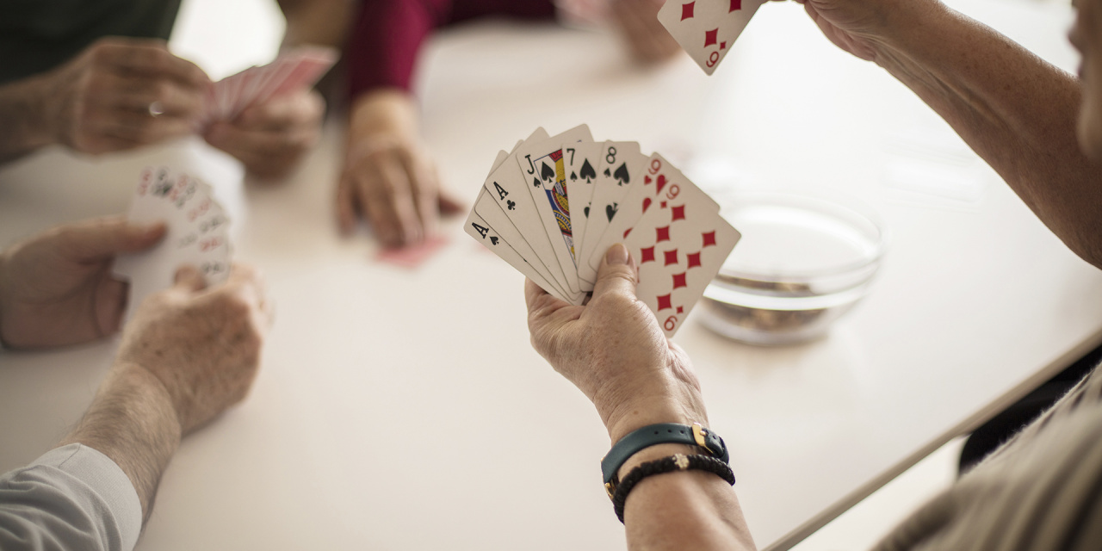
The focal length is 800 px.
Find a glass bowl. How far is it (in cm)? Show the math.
Pixel: (792, 266)
Edges: (707, 325), (872, 211)
Size in pixels = sqrt((872 - 707)**2 + (325 - 211)**2) = 201 px
True size ~ 14.9 cm
Distance from the camera = focal length * true size / size in pixels = 800 * 14.9 / 201 = 59.3 cm
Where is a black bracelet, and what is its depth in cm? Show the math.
Pixel: (668, 468)
Edges: (616, 488), (721, 460)
Size in pixels = sqrt((721 - 616)**2 + (488 - 460)**2) = 109 px
True size ~ 5.4 cm
Distance from the camera = focal length * true size / size in pixels = 800 * 5.4 / 109 = 39.6 cm
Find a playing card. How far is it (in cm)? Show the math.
Pixel: (552, 193)
Edges: (547, 138), (567, 287)
Size in pixels = sqrt((567 - 547)**2 + (287 - 138)**2) = 150 px
True size ~ 9.1 cm
Distance from the camera = focal length * true size / size in pixels = 800 * 9.1 / 150 = 48.5 cm
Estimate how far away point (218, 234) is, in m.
0.556
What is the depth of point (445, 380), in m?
0.558
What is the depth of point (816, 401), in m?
0.538
